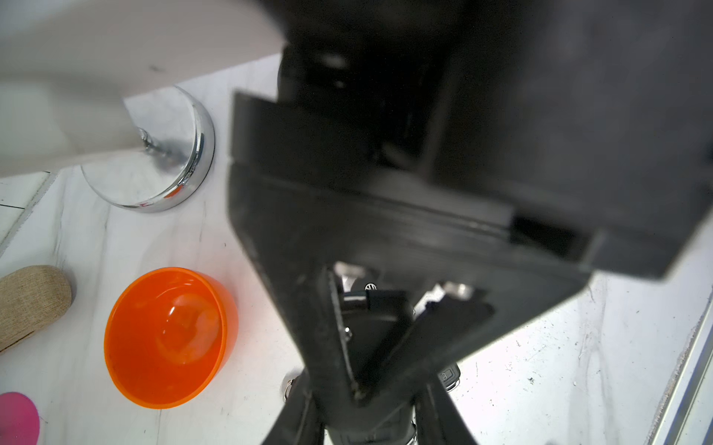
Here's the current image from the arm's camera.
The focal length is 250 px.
> Looking at this photo, what's the depth of the spot at pixel (164, 184)?
~0.270 m
> Looking at this photo, what's the depth of the spot at pixel (199, 111)?
~0.287 m
> Looking at this photo, what's the depth of the spot at pixel (338, 381)?
~0.062 m
> Looking at this photo, what's the depth of the spot at pixel (476, 419)?
~0.249 m
> Looking at this photo, what's the depth of the spot at pixel (80, 332)?
~0.276 m
